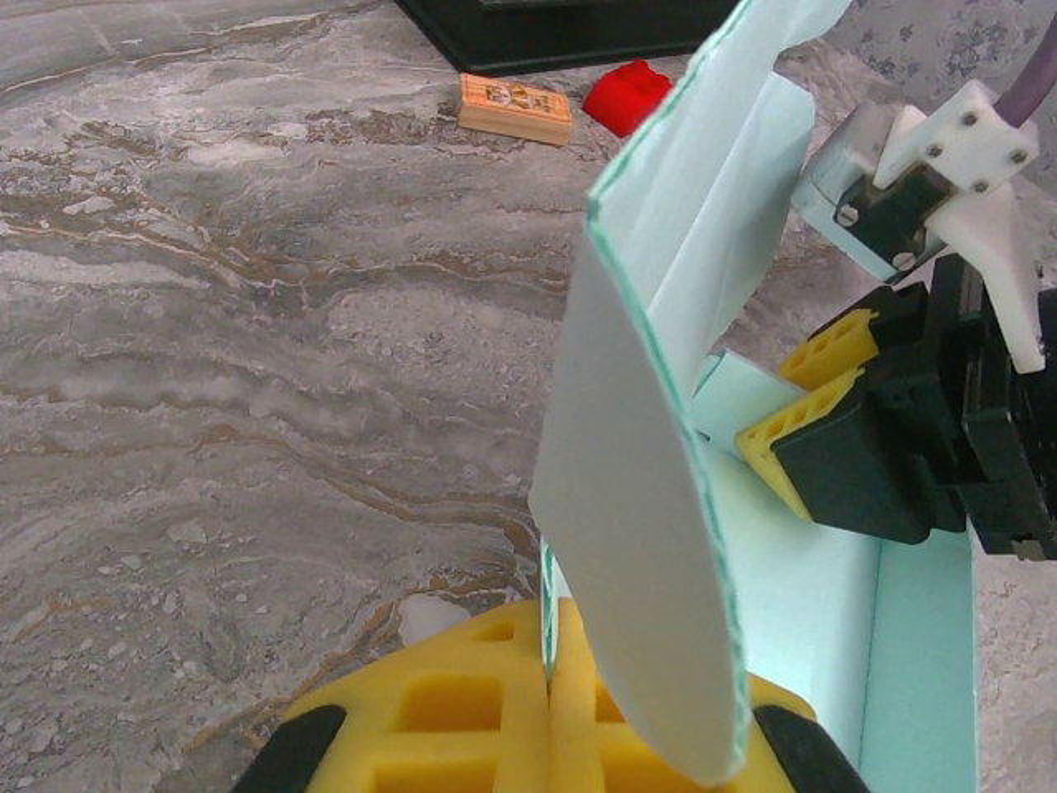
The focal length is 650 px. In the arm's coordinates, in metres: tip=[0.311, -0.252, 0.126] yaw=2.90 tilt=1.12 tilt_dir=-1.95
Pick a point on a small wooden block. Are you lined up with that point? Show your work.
Small wooden block: pixel (504, 108)
Going straight down, the gripper lands at: (437, 758)
Error right in the picture ≈ 0.001 m
Error up in the picture ≈ 0.295 m
Picture right, in the arm's axes = (cos(yaw), sin(yaw)) = (cos(2.90), sin(2.90)) = (-0.971, 0.239)
Picture up, in the arm's axes = (-sin(yaw), cos(yaw)) = (-0.239, -0.971)
Move = error right × picture right + error up × picture up = 0.001 × (-0.971, 0.239) + 0.295 × (-0.239, -0.971) = (-0.071, -0.286) m
New position = tip + move = (0.311, -0.252) + (-0.071, -0.286) = (0.240, -0.538) m
Distance to move = √((-0.071)² + (-0.286)²) = 0.295 m
Lined up (within 0.02 m)? 0.295 ≥ 0.02, so no
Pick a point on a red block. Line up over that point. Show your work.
Red block: pixel (633, 90)
Going straight down, the gripper lands at: (437, 758)
Error right in the picture ≈ 0.075 m
Error up in the picture ≈ 0.342 m
Picture right, in the arm's axes = (cos(yaw), sin(yaw)) = (cos(2.90), sin(2.90)) = (-0.971, 0.239)
Picture up, in the arm's axes = (-sin(yaw), cos(yaw)) = (-0.239, -0.971)
Move = error right × picture right + error up × picture up = 0.075 × (-0.971, 0.239) + 0.342 × (-0.239, -0.971) = (-0.155, -0.314) m
New position = tip + move = (0.311, -0.252) + (-0.155, -0.314) = (0.156, -0.566) m
Distance to move = √((-0.155)² + (-0.314)²) = 0.350 m
Lined up already (within 0.02 m)? 0.350 ≥ 0.02, so no
